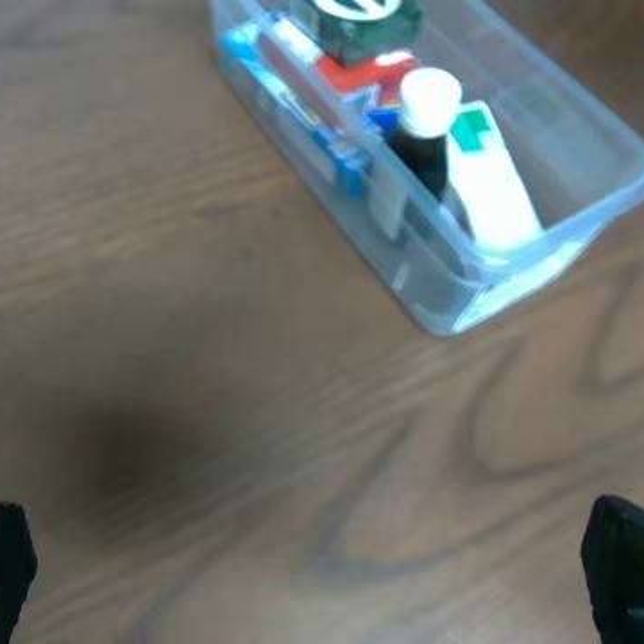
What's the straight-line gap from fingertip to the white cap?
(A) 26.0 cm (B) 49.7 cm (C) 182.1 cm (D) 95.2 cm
(A) 26.0 cm
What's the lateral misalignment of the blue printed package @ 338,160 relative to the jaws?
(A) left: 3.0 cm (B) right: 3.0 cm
(B) right: 3.0 cm
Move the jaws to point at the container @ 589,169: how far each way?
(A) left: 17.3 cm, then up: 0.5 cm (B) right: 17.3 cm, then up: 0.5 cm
(B) right: 17.3 cm, then up: 0.5 cm
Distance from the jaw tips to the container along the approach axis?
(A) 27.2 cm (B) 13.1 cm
(A) 27.2 cm
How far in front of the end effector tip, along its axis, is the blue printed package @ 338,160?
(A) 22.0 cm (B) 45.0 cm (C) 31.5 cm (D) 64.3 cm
(C) 31.5 cm
